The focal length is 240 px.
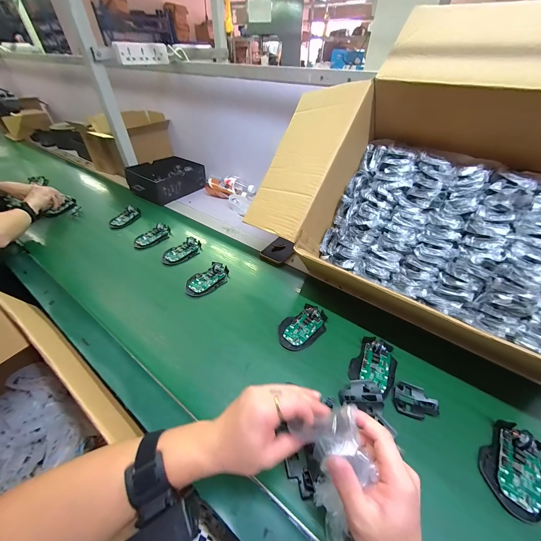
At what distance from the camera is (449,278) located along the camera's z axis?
48.7cm

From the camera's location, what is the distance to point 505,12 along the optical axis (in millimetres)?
398

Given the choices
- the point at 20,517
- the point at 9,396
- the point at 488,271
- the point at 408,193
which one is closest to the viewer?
the point at 20,517

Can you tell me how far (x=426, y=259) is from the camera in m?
0.51

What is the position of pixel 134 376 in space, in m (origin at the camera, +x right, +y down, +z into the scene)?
(-0.243, 0.189, 0.424)

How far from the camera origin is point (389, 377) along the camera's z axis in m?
0.42

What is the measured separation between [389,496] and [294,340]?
262 mm

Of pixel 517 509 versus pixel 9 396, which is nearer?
pixel 517 509

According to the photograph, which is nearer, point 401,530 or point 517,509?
point 401,530

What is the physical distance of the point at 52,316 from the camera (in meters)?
0.50

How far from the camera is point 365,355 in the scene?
17.67 inches

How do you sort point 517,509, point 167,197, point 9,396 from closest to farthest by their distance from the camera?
point 517,509 → point 9,396 → point 167,197

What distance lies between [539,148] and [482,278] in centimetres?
31.9

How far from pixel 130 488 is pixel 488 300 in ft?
2.00

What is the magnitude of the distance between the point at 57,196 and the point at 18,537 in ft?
2.99

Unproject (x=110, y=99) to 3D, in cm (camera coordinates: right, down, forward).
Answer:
(-50.5, -54.2, 75.1)

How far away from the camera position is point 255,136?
86.6cm

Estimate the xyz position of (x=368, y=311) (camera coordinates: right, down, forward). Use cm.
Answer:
(29.5, 12.3, 71.4)

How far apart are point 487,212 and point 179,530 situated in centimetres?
68.0

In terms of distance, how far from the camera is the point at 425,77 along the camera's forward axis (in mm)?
413

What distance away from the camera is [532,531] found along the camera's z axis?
28.6 cm

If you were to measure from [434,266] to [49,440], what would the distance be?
0.97 meters

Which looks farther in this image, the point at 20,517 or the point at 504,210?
the point at 504,210
